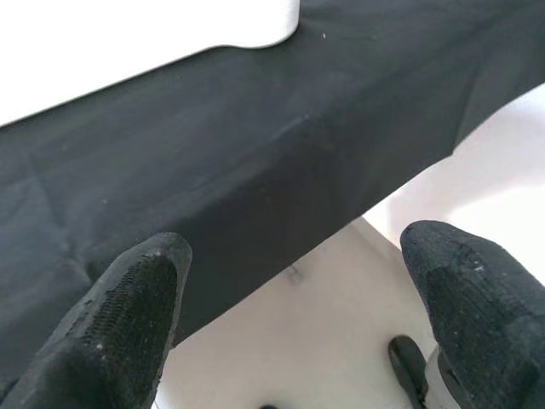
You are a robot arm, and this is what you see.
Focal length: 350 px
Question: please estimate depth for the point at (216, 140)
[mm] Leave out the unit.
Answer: 211

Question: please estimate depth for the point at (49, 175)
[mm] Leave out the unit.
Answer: 204

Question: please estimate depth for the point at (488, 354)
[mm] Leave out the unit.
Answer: 65

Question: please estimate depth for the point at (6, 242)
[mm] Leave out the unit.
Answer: 179

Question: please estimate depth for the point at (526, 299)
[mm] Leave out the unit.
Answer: 62

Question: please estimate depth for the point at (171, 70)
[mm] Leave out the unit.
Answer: 248

